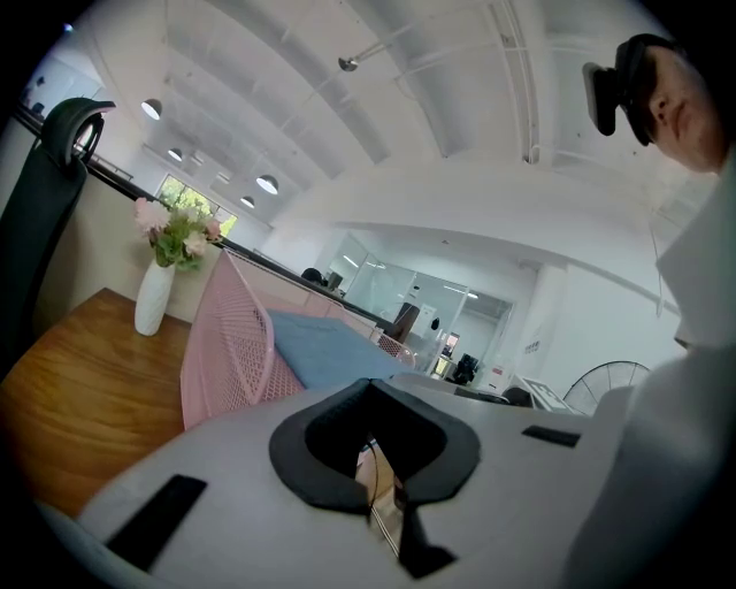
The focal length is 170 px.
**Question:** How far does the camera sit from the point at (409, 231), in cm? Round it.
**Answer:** 213 cm

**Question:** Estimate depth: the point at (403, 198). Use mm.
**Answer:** 2227 mm

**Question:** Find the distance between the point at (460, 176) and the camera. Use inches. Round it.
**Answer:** 71 in

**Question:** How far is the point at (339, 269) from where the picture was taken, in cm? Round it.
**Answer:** 403 cm

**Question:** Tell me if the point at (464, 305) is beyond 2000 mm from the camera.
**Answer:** Yes

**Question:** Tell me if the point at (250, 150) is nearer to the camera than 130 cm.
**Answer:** No

